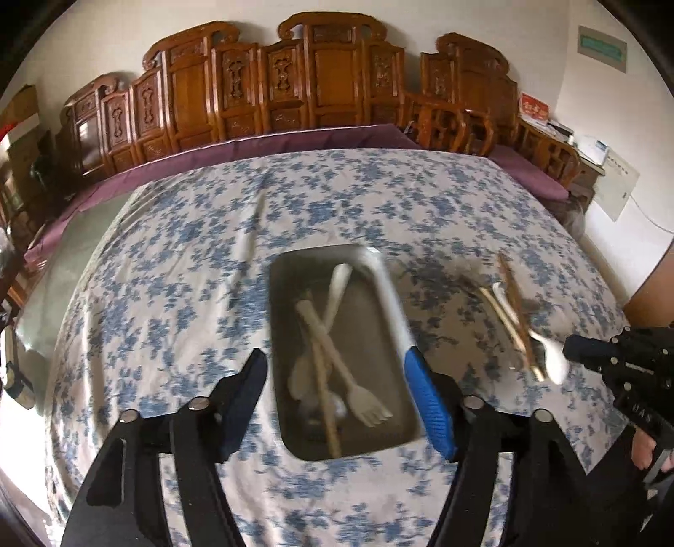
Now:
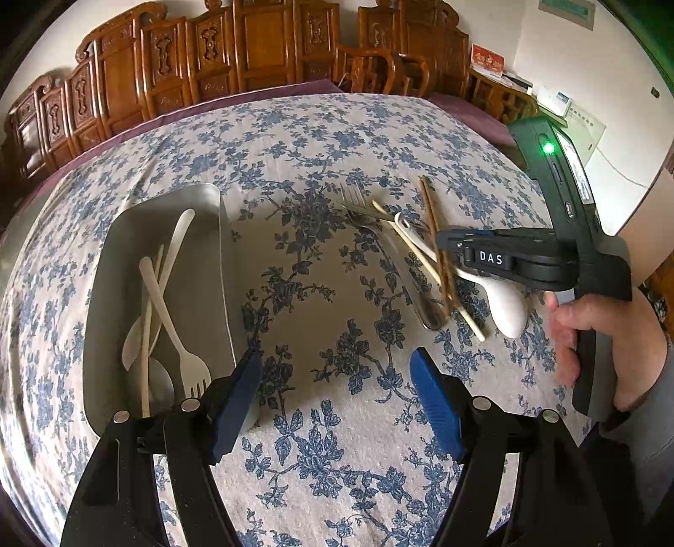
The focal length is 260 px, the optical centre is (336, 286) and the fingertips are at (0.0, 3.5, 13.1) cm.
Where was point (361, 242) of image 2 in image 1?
[470, 304]
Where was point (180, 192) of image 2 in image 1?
[340, 248]
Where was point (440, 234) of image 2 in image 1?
[519, 301]
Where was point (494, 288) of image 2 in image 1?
[554, 342]
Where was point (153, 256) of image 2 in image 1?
[308, 299]
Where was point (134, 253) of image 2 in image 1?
[284, 293]
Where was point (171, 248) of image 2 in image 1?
[332, 297]
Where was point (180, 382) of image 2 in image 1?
[351, 410]
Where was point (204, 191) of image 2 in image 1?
[360, 251]
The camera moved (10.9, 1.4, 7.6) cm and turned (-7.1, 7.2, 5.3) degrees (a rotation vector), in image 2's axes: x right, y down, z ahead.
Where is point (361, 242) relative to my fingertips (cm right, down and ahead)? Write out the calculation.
Match in image 1: (470, 304)
Lens distortion: too large to triangulate
Depth: about 24.7 cm
Right of the camera = (x - centre x) * depth / focal length = (361 - 336) * 24.7 / 260 = 2.4 cm
Down from the camera = (y - centre y) * depth / focal length = (242 - 286) * 24.7 / 260 = -4.2 cm
Offset = (right, down, depth) - fingertips = (2.4, -4.2, 24.7) - (0.0, 3.5, 13.1) = (2.4, -7.7, 11.6) cm
Is that point where the fingertips would close? no
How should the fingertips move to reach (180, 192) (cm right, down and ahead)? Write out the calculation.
Match in image 1: (340, 248)
Lens distortion: too large to triangulate
Depth: about 20.2 cm
Right of the camera: about -14.8 cm
Down from the camera: about -8.9 cm
Offset = (right, down, depth) - fingertips = (-14.8, -8.9, 20.2) - (0.0, 3.5, 13.1) = (-14.8, -12.4, 7.1) cm
Is that point where the fingertips would close? no
